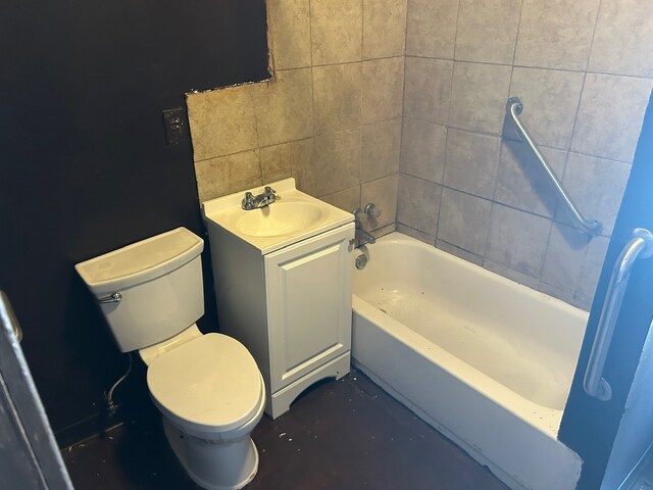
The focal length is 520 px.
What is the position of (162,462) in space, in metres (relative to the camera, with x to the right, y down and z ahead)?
(-0.60, 0.80, 1.91)

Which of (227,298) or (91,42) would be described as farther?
(227,298)

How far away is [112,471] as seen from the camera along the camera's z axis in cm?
188

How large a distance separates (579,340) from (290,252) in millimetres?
1230

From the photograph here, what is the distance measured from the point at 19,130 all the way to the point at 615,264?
1.59 meters

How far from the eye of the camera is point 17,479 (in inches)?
19.2

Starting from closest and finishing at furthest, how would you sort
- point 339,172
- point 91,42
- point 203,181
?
point 91,42
point 203,181
point 339,172

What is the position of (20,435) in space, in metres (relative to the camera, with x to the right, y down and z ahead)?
(-0.28, 0.17, 0.47)

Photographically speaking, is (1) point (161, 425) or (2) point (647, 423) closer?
(2) point (647, 423)

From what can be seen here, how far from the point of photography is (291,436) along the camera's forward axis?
202cm

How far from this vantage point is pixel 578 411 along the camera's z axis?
4.74ft

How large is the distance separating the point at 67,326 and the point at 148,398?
48 cm

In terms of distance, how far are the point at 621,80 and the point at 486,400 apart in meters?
1.16

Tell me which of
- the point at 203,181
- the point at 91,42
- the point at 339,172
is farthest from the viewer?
the point at 339,172

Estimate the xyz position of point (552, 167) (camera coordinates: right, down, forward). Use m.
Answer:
(0.88, -0.30, 2.02)

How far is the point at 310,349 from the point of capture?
2096 millimetres

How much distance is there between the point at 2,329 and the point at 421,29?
7.37 ft

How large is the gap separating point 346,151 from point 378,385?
1.05 metres

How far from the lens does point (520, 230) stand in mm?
2215

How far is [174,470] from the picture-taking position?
1883 mm

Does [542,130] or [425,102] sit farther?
[425,102]

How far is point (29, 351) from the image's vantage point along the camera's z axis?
1748 millimetres

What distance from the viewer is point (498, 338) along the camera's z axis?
236 cm
